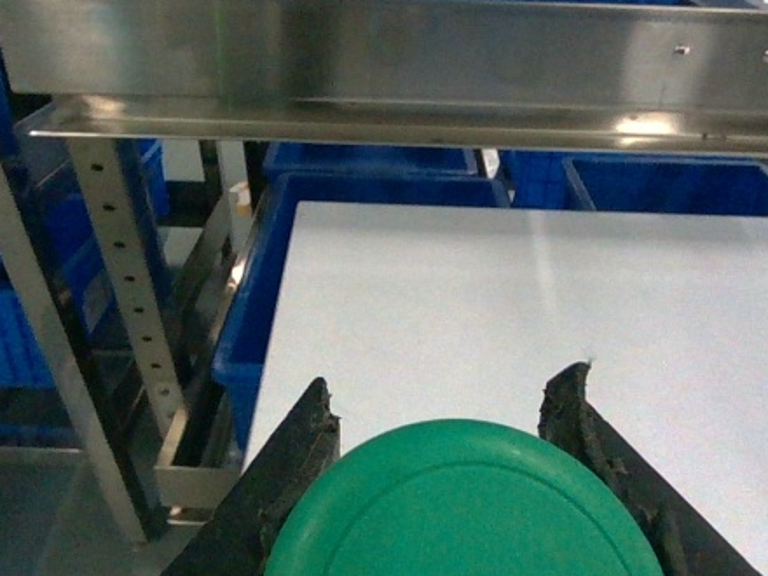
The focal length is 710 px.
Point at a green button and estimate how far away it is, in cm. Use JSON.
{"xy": [466, 543], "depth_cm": 6.7}
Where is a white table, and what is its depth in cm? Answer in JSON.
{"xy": [627, 316], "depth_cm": 46.8}
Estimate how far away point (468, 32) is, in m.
0.419
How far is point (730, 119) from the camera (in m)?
0.458
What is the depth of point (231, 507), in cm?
6.9
